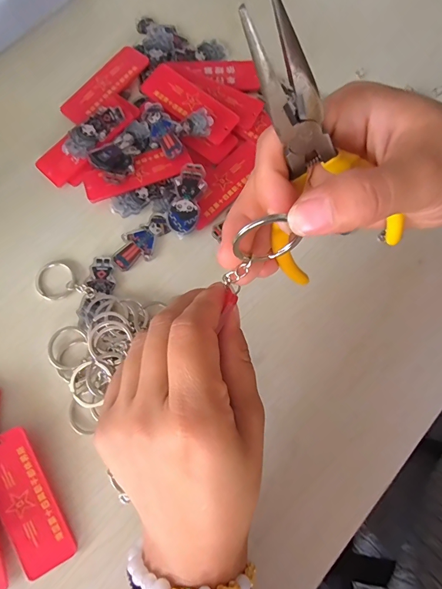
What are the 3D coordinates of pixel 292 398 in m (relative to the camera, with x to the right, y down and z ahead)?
(0.049, 0.071, 0.238)

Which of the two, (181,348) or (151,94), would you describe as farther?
(151,94)

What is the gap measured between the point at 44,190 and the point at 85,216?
4.2cm

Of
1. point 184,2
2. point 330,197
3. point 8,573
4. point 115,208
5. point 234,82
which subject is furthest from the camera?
point 184,2

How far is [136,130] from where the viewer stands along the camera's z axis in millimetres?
280

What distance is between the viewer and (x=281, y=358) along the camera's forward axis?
244mm

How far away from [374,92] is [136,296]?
0.617 feet

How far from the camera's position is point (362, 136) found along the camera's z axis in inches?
5.44

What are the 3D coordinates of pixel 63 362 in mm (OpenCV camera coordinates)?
(-109, 47, 241)

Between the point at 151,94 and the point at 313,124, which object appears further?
the point at 151,94

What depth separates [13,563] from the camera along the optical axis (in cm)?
20.3

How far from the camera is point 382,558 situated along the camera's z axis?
1.071ft

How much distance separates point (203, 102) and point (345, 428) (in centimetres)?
26.7

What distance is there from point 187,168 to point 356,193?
0.171m

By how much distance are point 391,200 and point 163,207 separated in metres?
0.185

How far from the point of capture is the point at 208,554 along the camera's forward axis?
0.485 ft

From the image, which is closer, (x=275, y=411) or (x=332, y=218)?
(x=332, y=218)

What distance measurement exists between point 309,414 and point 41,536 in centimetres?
18.0

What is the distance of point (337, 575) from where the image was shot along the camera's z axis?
359mm

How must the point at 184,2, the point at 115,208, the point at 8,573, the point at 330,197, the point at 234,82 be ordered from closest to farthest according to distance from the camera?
the point at 330,197 → the point at 8,573 → the point at 115,208 → the point at 234,82 → the point at 184,2

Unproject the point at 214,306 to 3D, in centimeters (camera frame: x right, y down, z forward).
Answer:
(-0.3, 0.5, 15.6)

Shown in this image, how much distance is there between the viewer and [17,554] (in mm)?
205

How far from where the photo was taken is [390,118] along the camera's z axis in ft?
0.439
